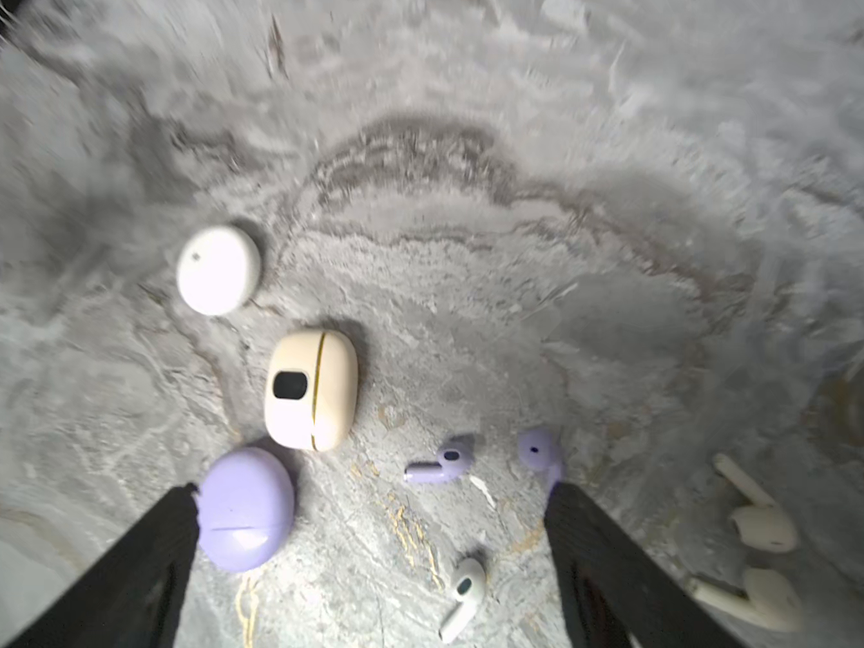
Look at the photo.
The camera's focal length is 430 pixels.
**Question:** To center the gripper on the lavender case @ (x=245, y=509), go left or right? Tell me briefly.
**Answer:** From what I can see, left.

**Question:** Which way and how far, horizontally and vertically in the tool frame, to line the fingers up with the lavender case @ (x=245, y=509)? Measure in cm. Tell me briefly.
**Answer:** It's 5.7cm left and 9.6cm down.

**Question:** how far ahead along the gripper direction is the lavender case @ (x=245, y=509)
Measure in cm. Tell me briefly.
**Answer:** 7.0cm or so.

